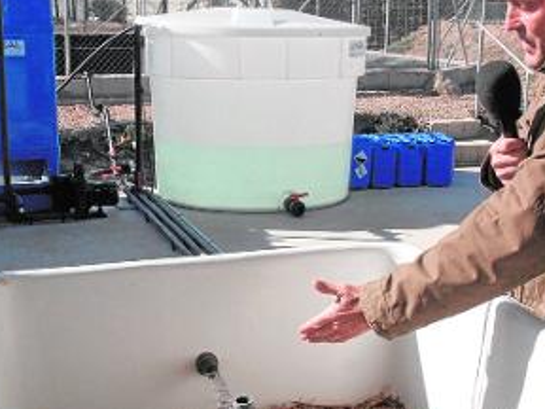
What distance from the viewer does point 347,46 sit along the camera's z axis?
17.9 feet

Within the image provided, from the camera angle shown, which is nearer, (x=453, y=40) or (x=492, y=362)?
(x=492, y=362)

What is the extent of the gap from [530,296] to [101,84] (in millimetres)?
11223

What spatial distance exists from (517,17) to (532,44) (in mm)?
61

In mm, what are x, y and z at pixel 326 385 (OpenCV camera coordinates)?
(131, 442, 2162)

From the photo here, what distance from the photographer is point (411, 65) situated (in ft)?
51.4

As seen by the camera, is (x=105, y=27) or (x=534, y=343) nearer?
(x=534, y=343)

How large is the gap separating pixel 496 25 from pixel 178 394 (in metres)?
20.7

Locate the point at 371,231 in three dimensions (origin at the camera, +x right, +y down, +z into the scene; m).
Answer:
(0.57, 0.16, 5.18)

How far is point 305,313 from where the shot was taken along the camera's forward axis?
2.07m

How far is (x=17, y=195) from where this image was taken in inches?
200

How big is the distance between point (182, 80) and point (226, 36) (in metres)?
0.40

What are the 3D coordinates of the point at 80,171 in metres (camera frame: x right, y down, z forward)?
(-1.18, -0.20, 5.36)

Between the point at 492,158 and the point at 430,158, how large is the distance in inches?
184

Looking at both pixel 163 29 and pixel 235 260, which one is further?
pixel 163 29

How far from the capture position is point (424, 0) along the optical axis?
2340 cm

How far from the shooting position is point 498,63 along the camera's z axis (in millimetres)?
1971

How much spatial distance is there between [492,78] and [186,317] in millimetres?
852

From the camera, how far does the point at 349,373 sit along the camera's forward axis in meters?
2.19

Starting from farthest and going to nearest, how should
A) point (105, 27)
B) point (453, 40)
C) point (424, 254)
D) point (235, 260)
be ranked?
point (105, 27), point (453, 40), point (235, 260), point (424, 254)

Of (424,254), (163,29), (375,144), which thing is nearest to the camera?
(424,254)

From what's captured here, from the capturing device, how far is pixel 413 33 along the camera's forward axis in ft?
73.6

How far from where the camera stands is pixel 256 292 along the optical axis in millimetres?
2018
